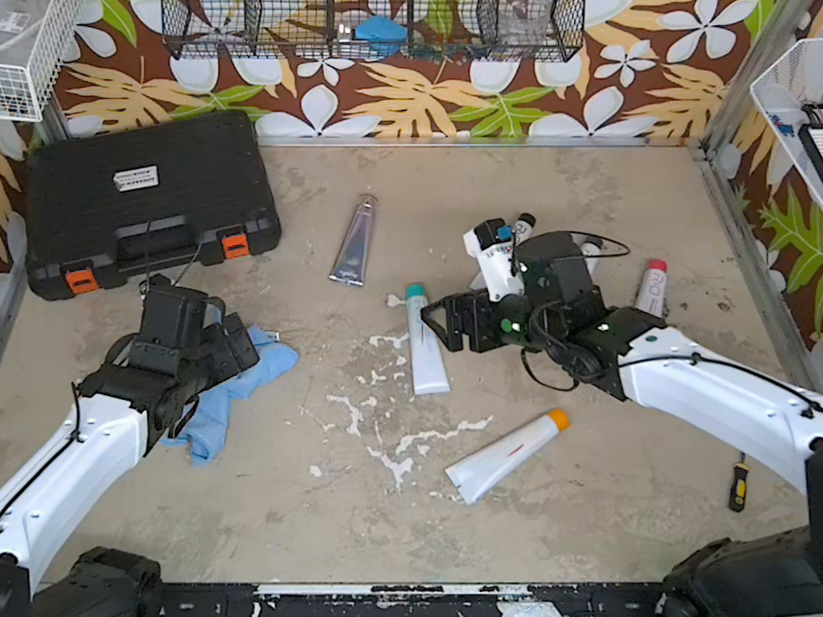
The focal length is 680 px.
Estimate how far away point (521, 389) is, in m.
0.941
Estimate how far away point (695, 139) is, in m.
1.272
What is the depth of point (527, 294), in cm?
71.2
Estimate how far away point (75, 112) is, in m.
1.220
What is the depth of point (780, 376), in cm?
96.0
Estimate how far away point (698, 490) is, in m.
0.857
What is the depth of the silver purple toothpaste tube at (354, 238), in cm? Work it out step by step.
Edges: (345, 284), (364, 192)
Physical size: about 15.8 cm
Size in pixels = sqrt((364 - 345)^2 + (284 - 192)^2) = 94 px
Depth = focal length * physical size / size in pixels = 680 * 15.8 / 94 = 114.3 cm
